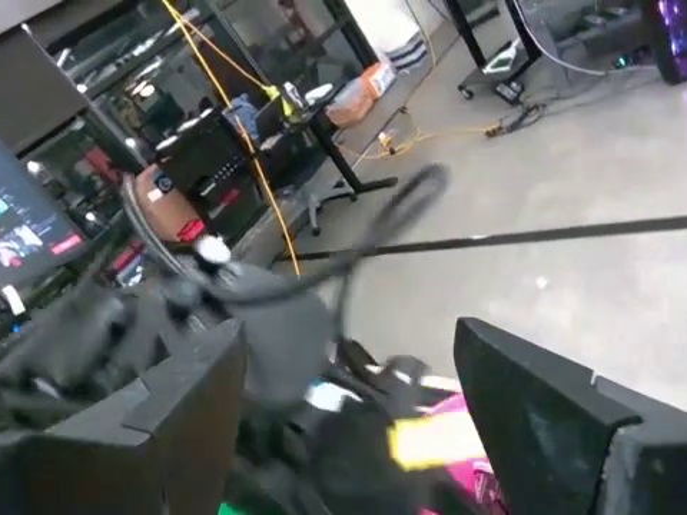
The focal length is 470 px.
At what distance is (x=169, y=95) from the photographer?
11.577 feet

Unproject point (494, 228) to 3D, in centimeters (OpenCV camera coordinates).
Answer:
(72.4, -14.1, 230.0)

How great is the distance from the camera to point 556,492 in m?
0.073

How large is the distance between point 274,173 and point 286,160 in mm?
162

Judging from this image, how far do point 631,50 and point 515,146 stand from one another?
0.794 m

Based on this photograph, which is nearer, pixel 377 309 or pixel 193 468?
pixel 193 468

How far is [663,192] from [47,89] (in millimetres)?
3678

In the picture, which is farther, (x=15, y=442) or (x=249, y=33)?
(x=249, y=33)

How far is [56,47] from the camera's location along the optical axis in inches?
124.40

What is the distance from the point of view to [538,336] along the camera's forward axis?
167.7 centimetres

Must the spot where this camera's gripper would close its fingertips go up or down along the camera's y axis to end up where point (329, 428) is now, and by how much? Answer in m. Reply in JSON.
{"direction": "down", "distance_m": 0.066}

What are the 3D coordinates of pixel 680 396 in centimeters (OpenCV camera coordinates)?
(88.9, 37.0, 127.9)

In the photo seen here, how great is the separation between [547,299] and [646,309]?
325 mm

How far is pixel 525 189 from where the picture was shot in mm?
2406

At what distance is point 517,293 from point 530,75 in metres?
2.170

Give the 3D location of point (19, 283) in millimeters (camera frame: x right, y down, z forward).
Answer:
(-847, 69, 1157)

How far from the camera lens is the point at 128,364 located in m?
0.219

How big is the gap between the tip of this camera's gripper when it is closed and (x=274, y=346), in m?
0.092

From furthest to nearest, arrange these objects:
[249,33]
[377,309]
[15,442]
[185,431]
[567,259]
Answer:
[249,33], [377,309], [567,259], [185,431], [15,442]

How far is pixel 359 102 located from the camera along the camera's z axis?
4.500 m

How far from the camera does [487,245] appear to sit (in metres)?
2.234

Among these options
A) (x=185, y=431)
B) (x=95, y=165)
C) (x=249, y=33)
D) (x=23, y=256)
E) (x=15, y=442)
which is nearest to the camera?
(x=15, y=442)

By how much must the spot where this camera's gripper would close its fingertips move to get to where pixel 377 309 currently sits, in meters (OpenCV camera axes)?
(0.159, 0.241, 2.229)

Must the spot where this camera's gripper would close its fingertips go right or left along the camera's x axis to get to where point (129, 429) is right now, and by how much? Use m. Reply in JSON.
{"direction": "left", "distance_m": 0.031}

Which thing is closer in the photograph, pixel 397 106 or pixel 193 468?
pixel 193 468

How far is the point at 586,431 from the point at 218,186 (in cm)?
245.7

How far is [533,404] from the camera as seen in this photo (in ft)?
0.254
